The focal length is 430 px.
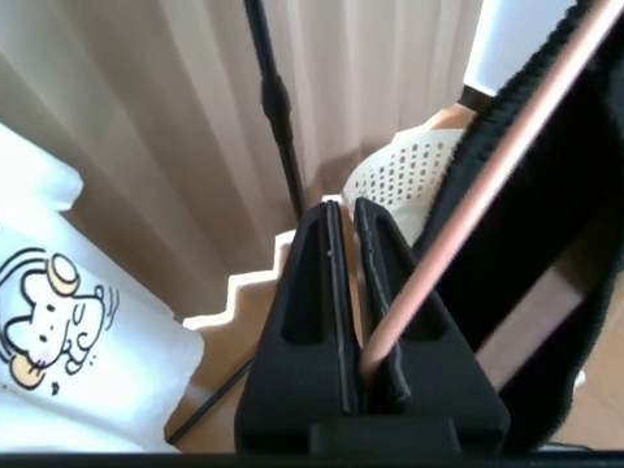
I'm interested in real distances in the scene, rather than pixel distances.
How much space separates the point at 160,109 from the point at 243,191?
31.5 cm

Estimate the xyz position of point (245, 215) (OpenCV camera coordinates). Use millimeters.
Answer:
(-171, -49, 1091)

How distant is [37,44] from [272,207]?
0.72 meters

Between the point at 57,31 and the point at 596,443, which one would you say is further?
the point at 596,443

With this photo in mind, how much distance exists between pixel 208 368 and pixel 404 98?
40.61 inches

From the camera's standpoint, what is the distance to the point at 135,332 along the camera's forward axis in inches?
26.07

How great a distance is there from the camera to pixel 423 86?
4.669ft

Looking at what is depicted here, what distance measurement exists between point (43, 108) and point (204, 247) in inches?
21.80

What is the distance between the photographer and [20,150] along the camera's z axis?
0.52 meters

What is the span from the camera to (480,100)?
1.64 metres

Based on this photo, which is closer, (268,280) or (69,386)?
(69,386)

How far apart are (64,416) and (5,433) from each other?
0.12 m

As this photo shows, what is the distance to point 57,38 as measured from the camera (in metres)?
0.57

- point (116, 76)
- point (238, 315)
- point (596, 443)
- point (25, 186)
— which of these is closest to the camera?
point (25, 186)

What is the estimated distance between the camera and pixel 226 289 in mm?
1285

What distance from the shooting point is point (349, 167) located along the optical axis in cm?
137.7

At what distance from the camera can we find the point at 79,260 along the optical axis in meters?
0.57

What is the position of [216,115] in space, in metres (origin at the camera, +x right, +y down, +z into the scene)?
(-0.185, -0.232, 0.825)

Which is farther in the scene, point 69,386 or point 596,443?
point 596,443

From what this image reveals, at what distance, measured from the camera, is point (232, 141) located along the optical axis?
91.3cm

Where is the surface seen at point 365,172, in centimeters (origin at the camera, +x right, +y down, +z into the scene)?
(15.3, -17.6, 120.2)

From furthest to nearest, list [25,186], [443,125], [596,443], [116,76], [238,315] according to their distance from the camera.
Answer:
[443,125] → [238,315] → [596,443] → [116,76] → [25,186]

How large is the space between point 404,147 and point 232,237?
0.55 metres
